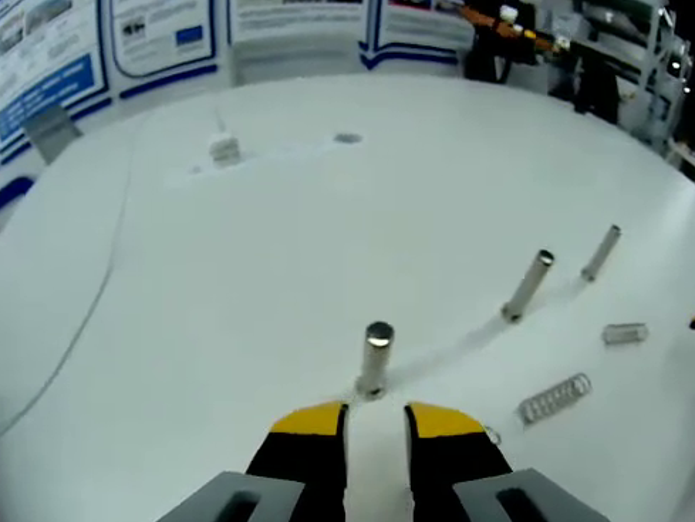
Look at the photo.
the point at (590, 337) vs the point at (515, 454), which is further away point at (590, 337)
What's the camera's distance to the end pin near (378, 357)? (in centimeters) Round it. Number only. 12
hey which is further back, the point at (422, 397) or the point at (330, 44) point at (330, 44)
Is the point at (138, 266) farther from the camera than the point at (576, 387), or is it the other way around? point at (138, 266)
